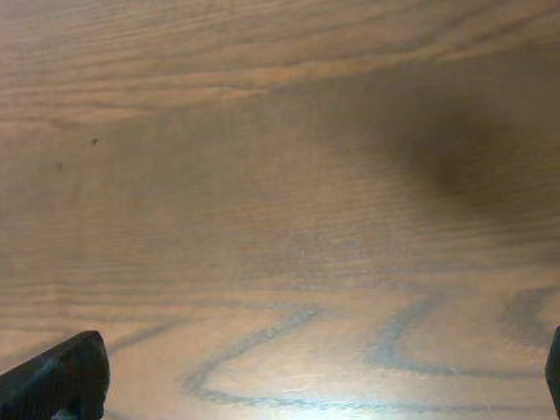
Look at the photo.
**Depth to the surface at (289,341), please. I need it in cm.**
approx. 32.2 centimeters

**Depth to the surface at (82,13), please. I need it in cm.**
approx. 45.3 centimeters

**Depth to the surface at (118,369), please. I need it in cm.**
approx. 35.5 centimeters

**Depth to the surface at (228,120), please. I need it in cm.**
approx. 37.8 centimeters

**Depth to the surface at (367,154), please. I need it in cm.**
approx. 33.7 centimeters

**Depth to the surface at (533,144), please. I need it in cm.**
approx. 30.3 centimeters

